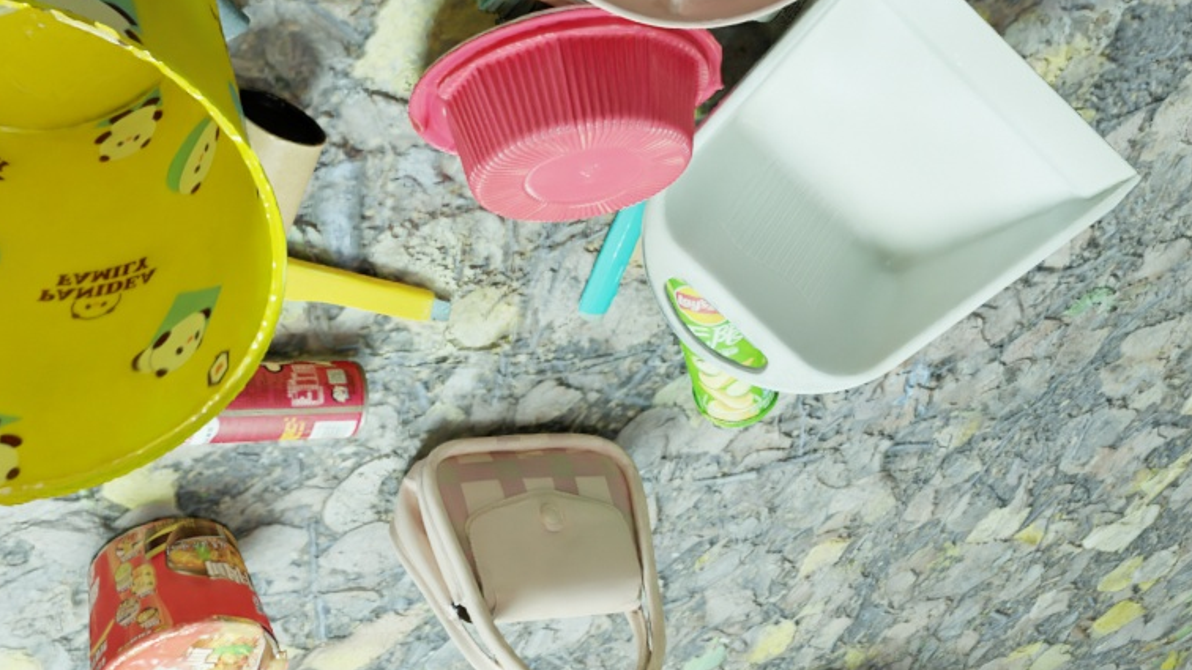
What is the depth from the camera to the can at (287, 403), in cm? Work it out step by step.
Opposite edges: (188, 439), (356, 432)
Real size parallel to the image plane ≈ 11.4 cm
Size in pixels = √((356 − 188)² + (439 − 432)²) = 168 px
Focal length ≈ 1450 px
Distance from the camera = focal length × real size / size in pixels = 1450 × 11.4 / 168 = 98.4 cm
